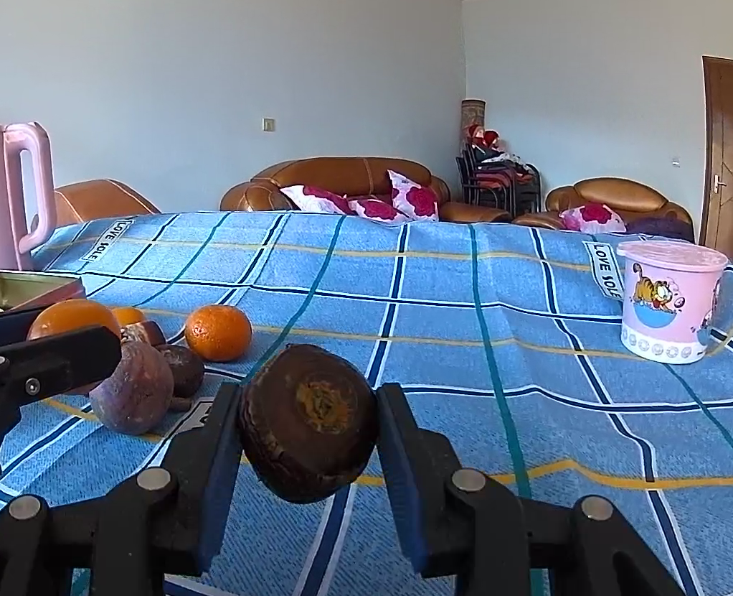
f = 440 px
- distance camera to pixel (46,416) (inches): 7.8
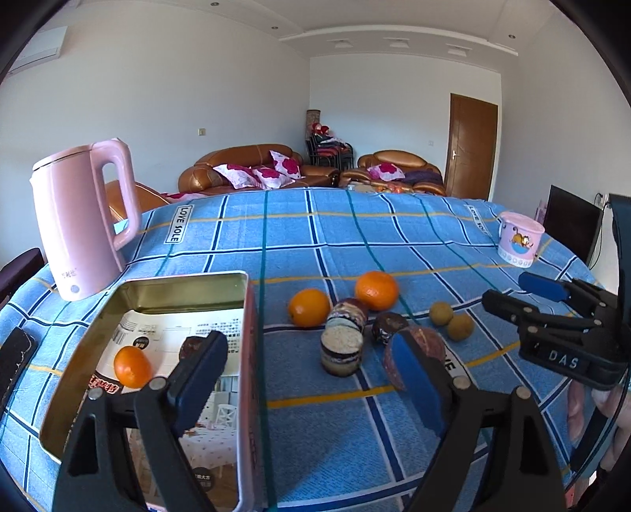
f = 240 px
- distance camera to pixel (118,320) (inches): 7.5
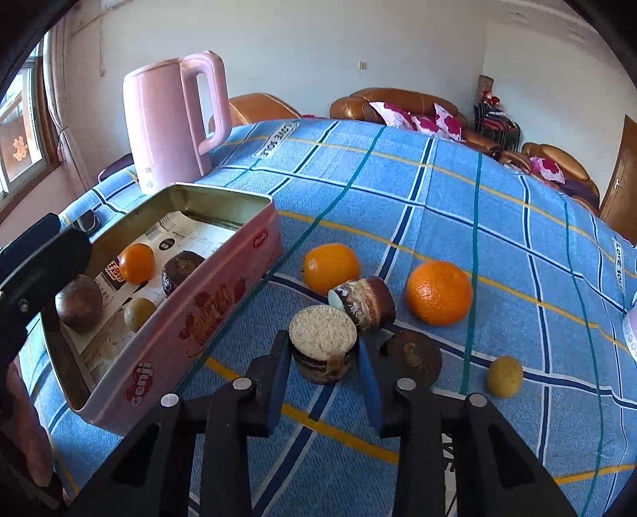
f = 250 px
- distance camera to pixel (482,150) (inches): 84.8
